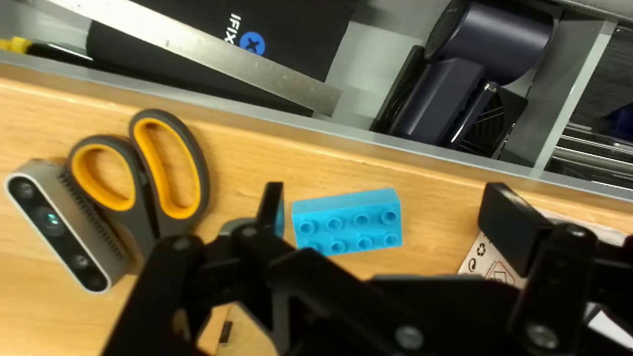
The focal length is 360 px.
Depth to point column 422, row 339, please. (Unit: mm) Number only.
71
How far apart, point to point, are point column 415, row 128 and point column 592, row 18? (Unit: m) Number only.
0.173
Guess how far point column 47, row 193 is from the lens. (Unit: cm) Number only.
20.9
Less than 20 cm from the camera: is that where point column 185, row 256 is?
Yes.
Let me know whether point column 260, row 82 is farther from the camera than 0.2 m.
Yes.
